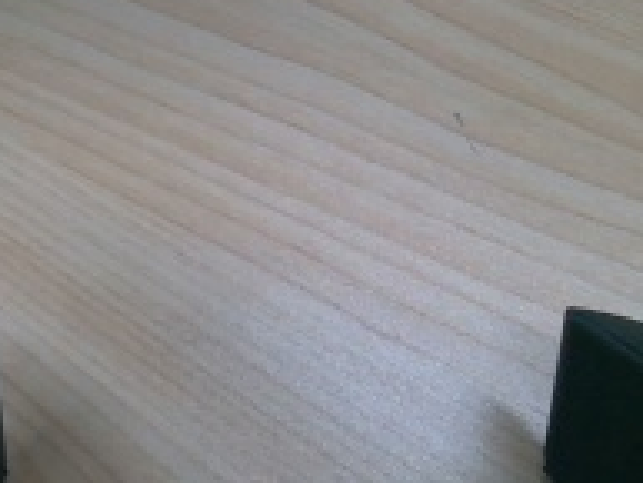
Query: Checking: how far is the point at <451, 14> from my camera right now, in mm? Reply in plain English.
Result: The point at <451, 14> is at a depth of 157 millimetres.
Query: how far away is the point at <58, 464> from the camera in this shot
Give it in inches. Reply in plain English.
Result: Measured from the camera, the point at <58, 464> is 3.7 inches away.
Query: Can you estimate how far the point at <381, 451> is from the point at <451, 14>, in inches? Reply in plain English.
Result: The point at <451, 14> and the point at <381, 451> are 3.7 inches apart.
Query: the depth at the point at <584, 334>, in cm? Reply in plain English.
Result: The camera is separated from the point at <584, 334> by 8.5 centimetres.
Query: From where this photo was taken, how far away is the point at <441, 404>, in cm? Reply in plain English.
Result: From where the picture was taken, the point at <441, 404> is about 10.8 centimetres away.
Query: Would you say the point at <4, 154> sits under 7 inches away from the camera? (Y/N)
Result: Y
